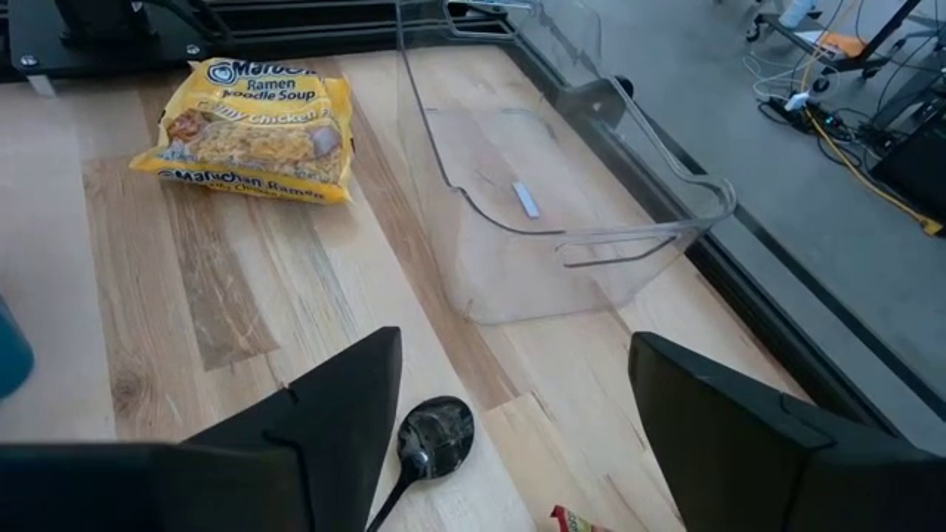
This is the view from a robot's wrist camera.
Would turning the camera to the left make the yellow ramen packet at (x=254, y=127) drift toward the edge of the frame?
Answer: no
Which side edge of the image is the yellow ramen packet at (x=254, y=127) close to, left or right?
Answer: left
